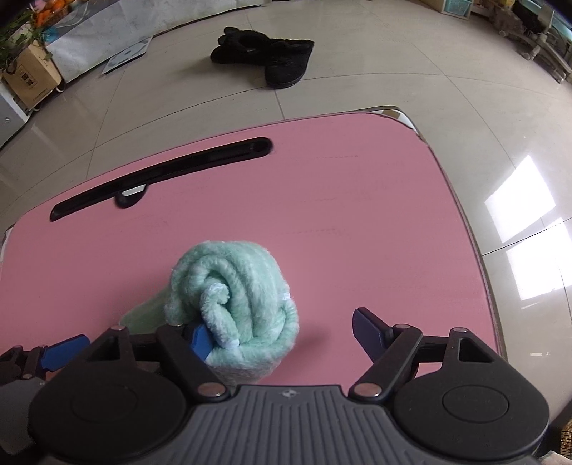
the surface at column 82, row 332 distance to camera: 18 centimetres
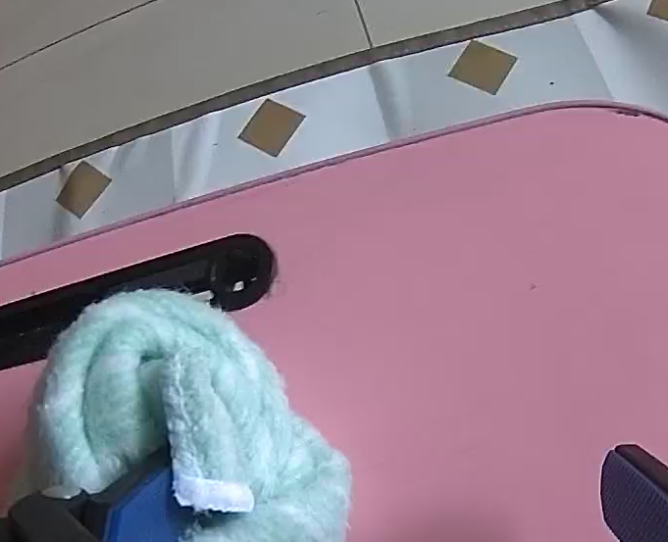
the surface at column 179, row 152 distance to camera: 58 centimetres
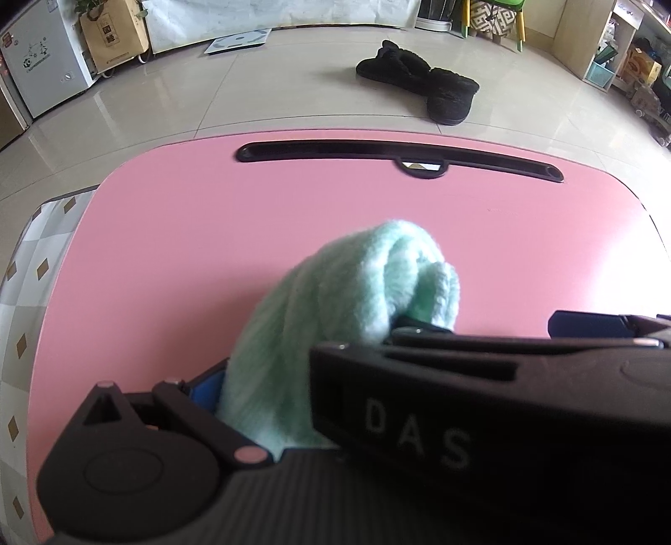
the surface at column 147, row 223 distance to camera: 20 centimetres
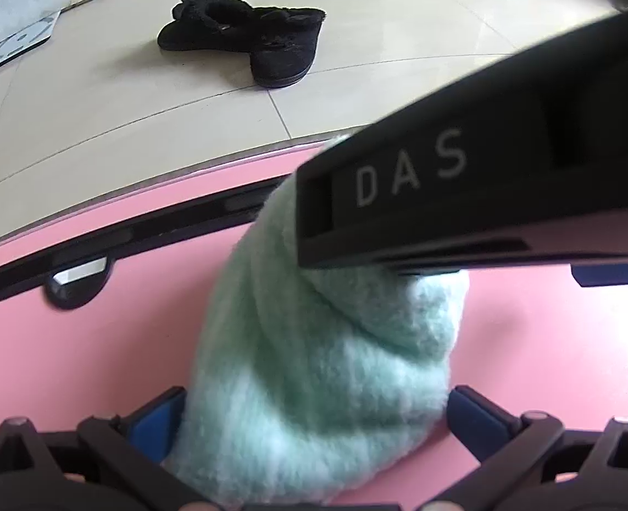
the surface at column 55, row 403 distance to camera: 14 centimetres
